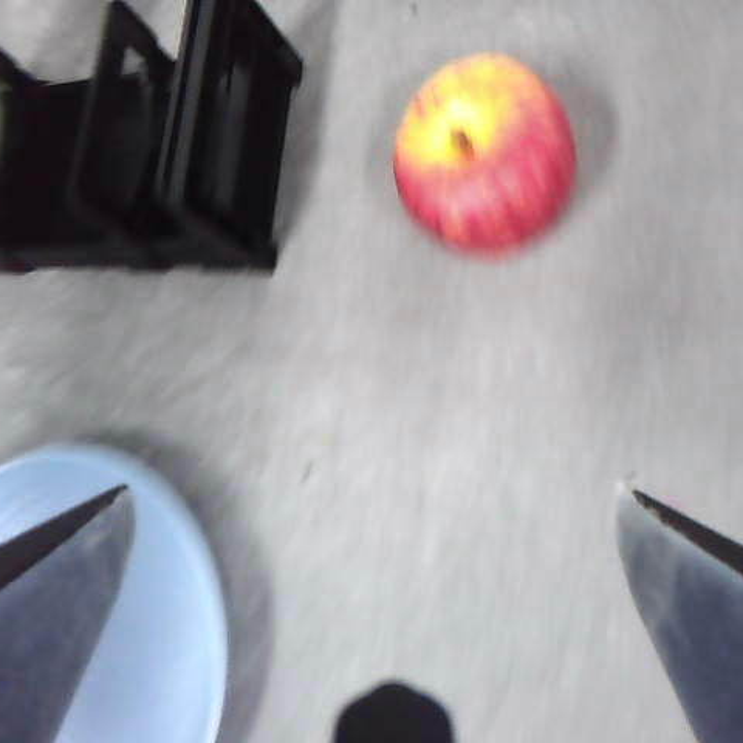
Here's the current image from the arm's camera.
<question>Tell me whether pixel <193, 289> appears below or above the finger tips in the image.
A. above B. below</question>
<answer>A</answer>
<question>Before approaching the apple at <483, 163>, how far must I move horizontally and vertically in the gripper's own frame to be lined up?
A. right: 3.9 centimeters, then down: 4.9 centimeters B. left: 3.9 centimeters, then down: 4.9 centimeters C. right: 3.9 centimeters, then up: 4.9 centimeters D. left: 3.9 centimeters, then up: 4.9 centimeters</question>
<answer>C</answer>
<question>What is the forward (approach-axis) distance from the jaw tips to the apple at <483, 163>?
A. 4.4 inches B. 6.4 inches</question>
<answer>B</answer>
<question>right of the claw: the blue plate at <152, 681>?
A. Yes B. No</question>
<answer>B</answer>
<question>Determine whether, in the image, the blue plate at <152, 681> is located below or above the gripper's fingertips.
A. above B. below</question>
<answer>B</answer>
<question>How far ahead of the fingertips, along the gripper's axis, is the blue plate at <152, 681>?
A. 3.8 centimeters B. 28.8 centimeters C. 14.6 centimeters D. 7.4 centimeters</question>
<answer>C</answer>
